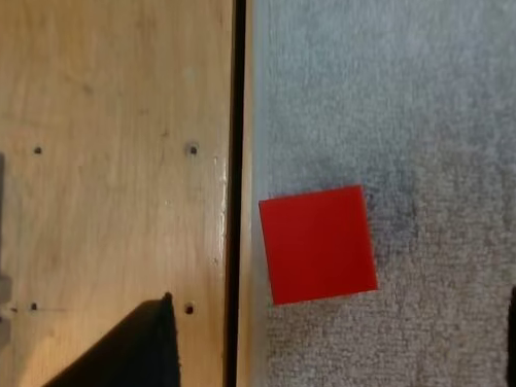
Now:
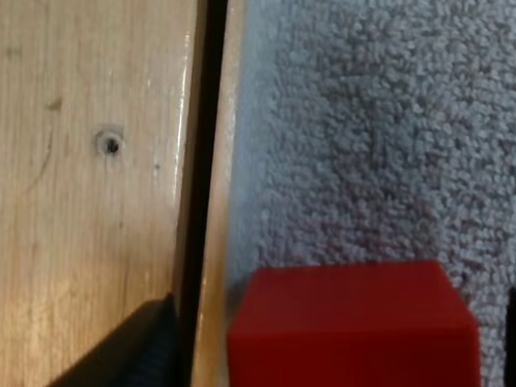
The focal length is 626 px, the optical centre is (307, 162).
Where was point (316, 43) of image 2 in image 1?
[288, 91]
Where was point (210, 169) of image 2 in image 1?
[241, 158]
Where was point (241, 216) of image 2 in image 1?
[259, 178]
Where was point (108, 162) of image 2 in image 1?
[192, 157]
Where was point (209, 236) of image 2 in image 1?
[244, 190]
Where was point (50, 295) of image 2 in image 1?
[166, 229]
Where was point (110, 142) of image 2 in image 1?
[192, 148]
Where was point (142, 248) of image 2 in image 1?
[211, 200]
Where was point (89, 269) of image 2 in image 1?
[185, 213]
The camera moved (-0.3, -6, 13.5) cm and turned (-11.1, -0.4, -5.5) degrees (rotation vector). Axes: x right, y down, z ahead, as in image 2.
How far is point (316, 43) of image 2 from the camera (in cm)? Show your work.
In image 1: (288, 91)
Lens distortion: small
Corrected for the turn = (288, 91) rotated by (11.1, 0.4, 5.5) degrees = (305, -37)
Shift in y = -37 − 43 = -80 px
Pixels from centre = -37 − 162 = -199 px
Depth = (focal length × move down − pixels from centre × move ahead) ÷ shift = (626 × (-6) − (-199) × 13.5) ÷ (-80) = (-3756 − (-2686.5)) ÷ (-80) = -1069.5 ÷ (-80) = 13.4 cm
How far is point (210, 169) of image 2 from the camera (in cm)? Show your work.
In image 1: (241, 158)
Lens distortion: small
Corrected for the turn = (241, 158) rotated by (11.1, 0.4, 5.5) degrees = (251, 29)
Shift in y = 29 − 169 = -140 px
Pixels from centre = 29 − 162 = -133 px
Depth = (focal length × move down − pixels from centre × move ahead) ÷ shift = (626 × (-6) − (-133) × 13.5) ÷ (-140) = (-3756 − (-1795.5)) ÷ (-140) = -1960.5 ÷ (-140) = 14.0 cm
